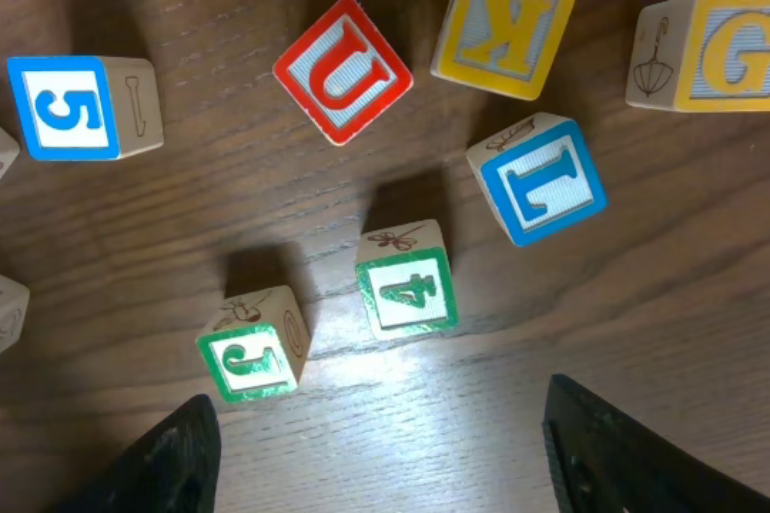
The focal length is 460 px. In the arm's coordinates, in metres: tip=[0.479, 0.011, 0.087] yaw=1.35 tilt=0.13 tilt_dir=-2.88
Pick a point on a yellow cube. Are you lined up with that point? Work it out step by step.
Yellow cube: at (501, 37)
Going straight down, the gripper lands at: (379, 299)
Error right in the image: about 0.031 m
Error up in the image: about 0.080 m
Image right, in the arm's axes = (cos(yaw), sin(yaw)) = (cos(1.35), sin(1.35)) = (0.219, 0.976)
Image up, in the arm's axes = (-sin(yaw), cos(yaw)) = (-0.976, 0.219)
Move = error right * image right + error up * image up = 0.031 * (0.219, 0.976) + 0.080 * (-0.976, 0.219) = (-0.071, 0.048) m
Target = tip + move = (0.479, 0.011) + (-0.071, 0.048) = (0.408, 0.059) m
Distance to move = sqrt((-0.071)^2 + 0.048^2) = 0.086 m
Lined up (within 0.02 m)? 0.086 >= 0.02, so no
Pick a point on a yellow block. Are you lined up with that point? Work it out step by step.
Yellow block: at (747, 34)
Going straight down, the gripper lands at: (379, 299)
Error right in the image: about 0.098 m
Error up in the image: about 0.081 m
Image right, in the arm's axes = (cos(yaw), sin(yaw)) = (cos(1.35), sin(1.35)) = (0.219, 0.976)
Image up, in the arm's axes = (-sin(yaw), cos(yaw)) = (-0.976, 0.219)
Move = error right * image right + error up * image up = 0.098 * (0.219, 0.976) + 0.081 * (-0.976, 0.219) = (-0.058, 0.113) m
Target = tip + move = (0.479, 0.011) + (-0.058, 0.113) = (0.421, 0.124) m
Distance to move = sqrt((-0.058)^2 + 0.113^2) = 0.127 m
Lined up (within 0.02 m)? 0.127 >= 0.02, so no
